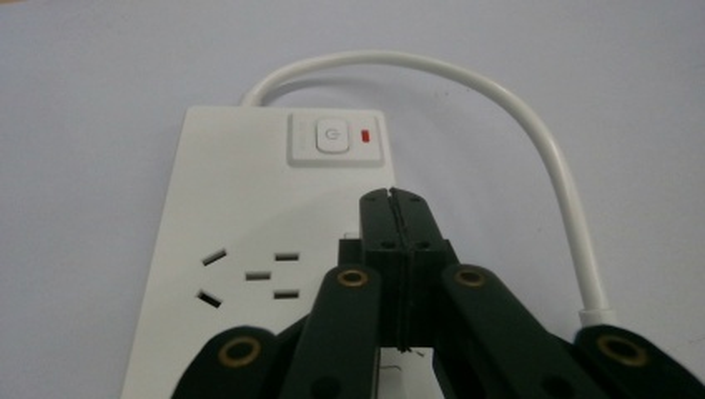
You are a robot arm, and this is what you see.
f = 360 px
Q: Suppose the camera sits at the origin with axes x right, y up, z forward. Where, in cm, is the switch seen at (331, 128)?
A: (-0.8, 2.9, 14.8)
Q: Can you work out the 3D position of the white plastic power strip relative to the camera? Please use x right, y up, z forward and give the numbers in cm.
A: (-2.8, 1.1, 13.7)
